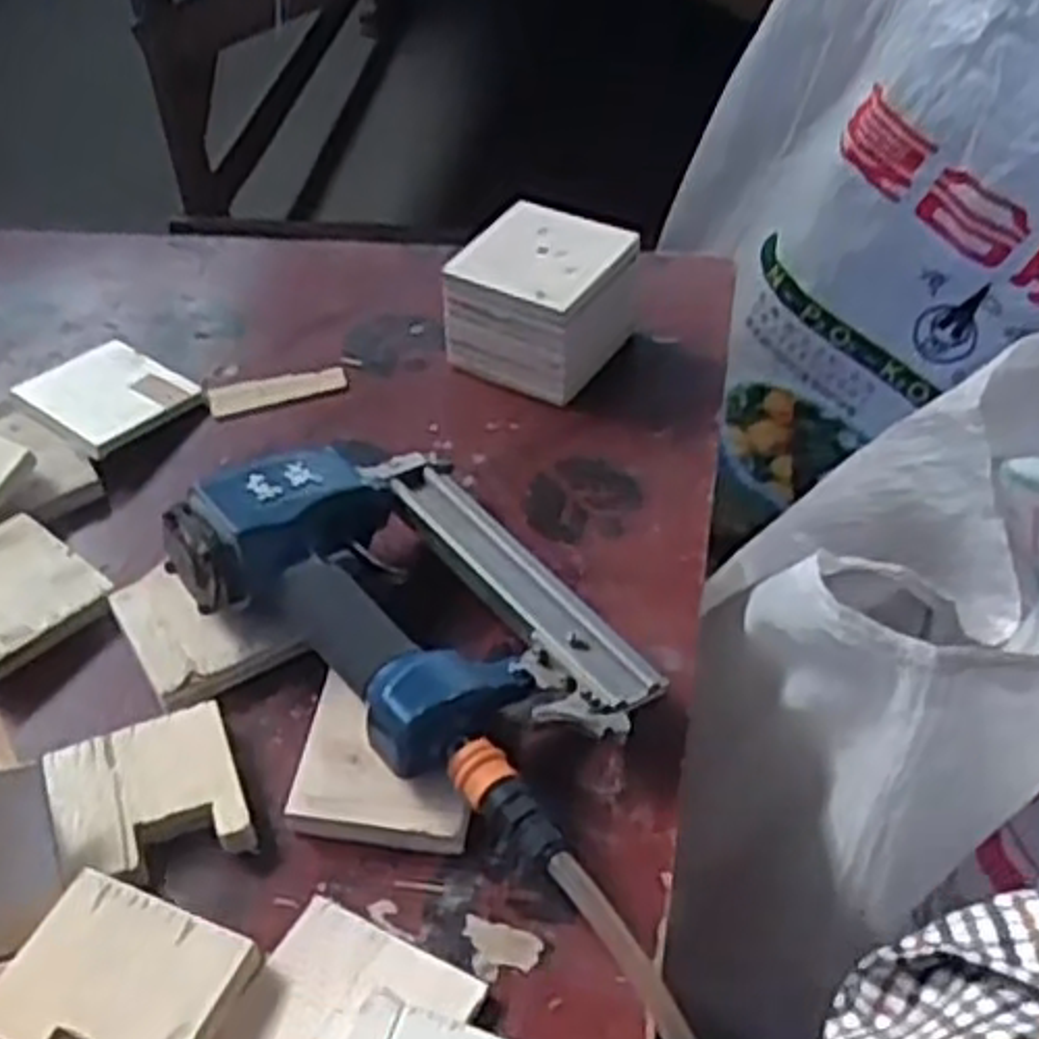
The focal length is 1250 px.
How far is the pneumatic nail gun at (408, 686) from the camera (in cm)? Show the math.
Endpoints: (302, 448), (602, 735)
True span ≈ 21.4 cm
Apparent span = √((602 - 302)² + (735 - 448)²) = 415 px
Distance from the camera = focal length · true span / apparent span = 1250 · 21.4 / 415 = 64.5 cm
